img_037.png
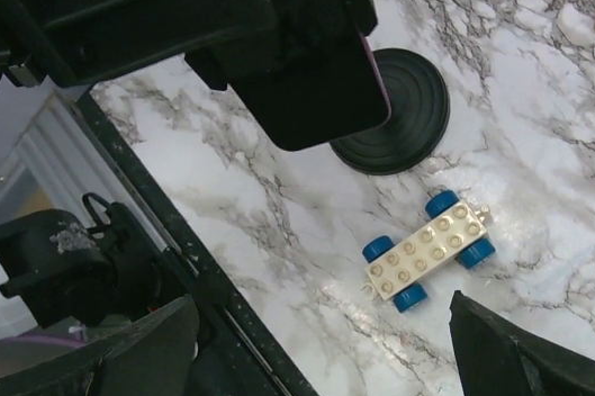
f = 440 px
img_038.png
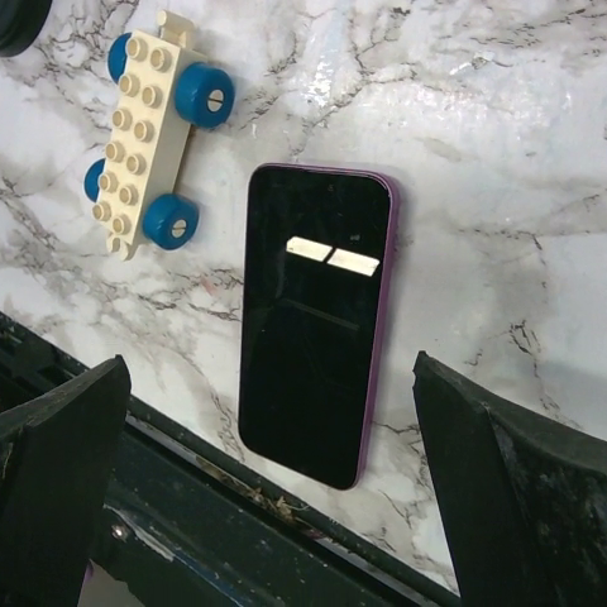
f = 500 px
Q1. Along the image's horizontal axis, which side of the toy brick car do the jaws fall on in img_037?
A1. left

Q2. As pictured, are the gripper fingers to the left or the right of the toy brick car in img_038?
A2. right

